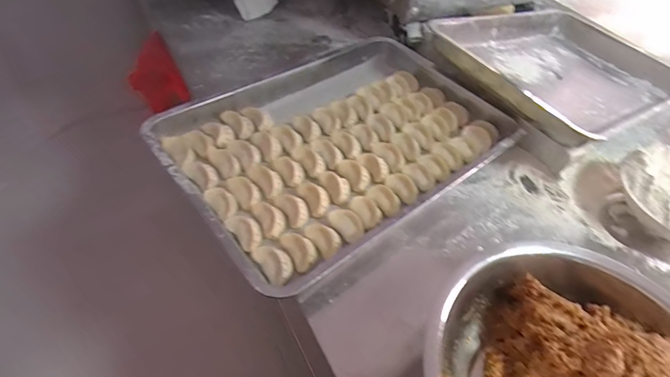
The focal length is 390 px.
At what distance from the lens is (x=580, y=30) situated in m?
0.911

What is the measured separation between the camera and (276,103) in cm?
66.2

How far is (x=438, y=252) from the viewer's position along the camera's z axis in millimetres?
500

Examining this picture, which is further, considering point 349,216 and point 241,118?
point 241,118

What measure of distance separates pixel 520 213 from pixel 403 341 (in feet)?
0.859

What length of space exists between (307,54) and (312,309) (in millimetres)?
557

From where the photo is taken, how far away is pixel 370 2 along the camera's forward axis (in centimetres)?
97.0

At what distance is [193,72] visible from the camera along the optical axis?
36.23 inches

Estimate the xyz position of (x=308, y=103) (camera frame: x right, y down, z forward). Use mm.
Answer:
(-48, -151, 700)

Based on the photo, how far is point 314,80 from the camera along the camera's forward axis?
2.283ft

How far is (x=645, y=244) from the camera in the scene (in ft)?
1.760

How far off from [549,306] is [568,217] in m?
0.214

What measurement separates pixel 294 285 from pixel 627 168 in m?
0.494

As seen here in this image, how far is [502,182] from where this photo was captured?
0.594m

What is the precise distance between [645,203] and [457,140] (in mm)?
259

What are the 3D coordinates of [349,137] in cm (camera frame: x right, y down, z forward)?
(2.3, -7.9, 60.3)

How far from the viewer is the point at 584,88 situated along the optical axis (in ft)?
2.446

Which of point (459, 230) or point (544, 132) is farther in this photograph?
point (544, 132)

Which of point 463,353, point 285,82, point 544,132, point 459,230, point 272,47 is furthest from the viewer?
point 272,47

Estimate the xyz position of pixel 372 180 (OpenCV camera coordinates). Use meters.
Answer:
(0.053, -0.011, 0.554)

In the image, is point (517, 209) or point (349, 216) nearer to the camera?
point (349, 216)

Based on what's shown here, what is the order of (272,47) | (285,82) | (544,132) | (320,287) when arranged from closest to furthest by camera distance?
1. (320,287)
2. (544,132)
3. (285,82)
4. (272,47)

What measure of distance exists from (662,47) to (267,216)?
96.23 inches
